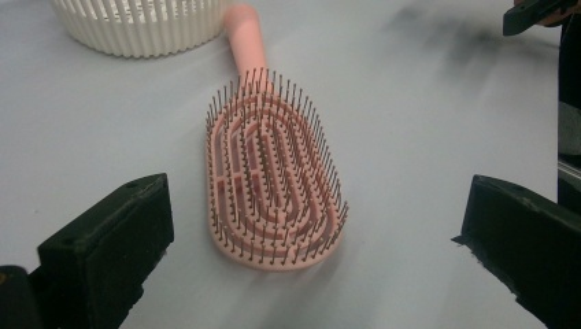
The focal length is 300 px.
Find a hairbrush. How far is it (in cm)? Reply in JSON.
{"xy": [277, 206], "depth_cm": 16.3}
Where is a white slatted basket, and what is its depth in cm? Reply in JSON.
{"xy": [126, 28], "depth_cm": 20.9}
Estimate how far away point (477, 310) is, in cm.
15.1
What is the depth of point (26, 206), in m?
0.151
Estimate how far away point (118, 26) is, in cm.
20.7
